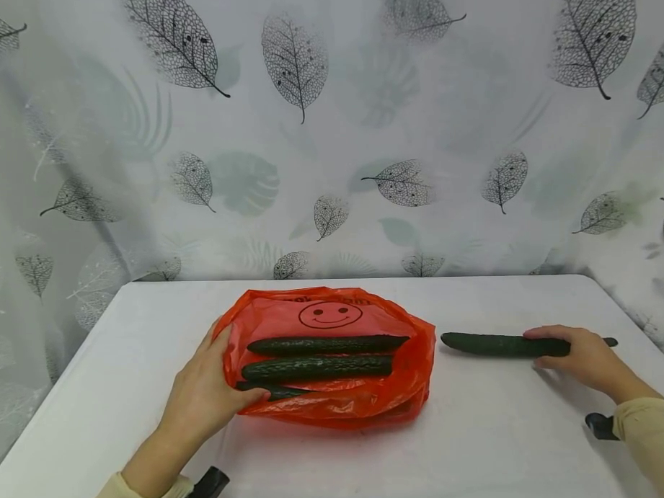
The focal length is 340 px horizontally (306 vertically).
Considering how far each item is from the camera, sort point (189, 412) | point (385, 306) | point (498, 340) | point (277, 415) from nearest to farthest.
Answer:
point (189, 412) → point (277, 415) → point (385, 306) → point (498, 340)

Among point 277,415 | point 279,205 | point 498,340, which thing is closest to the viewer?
point 277,415

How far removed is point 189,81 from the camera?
51.5 centimetres

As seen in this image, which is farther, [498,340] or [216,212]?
[216,212]

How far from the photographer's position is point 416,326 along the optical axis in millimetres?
439

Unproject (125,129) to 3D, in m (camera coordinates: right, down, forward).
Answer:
(-0.329, -0.211, 0.542)

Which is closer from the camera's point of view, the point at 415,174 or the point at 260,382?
the point at 260,382

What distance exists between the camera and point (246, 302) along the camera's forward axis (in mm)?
491

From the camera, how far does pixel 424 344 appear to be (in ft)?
1.436

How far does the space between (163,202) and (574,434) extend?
30.29 inches

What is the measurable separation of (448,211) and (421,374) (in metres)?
0.356

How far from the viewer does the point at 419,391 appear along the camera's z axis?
0.445 meters

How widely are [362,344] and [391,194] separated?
30.8 cm

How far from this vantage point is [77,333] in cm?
64.6

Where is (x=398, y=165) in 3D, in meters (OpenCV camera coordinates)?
(0.118, -0.164, 0.606)

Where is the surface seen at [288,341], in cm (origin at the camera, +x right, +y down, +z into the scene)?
(-7.2, 17.1, 56.8)

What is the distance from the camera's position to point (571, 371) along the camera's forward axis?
0.481 meters

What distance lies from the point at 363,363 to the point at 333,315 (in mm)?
97

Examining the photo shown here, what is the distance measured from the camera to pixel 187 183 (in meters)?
0.627

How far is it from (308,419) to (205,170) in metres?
0.480

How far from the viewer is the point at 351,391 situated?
0.434 metres

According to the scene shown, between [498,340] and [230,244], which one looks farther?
[230,244]

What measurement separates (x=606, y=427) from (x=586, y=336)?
0.125 metres
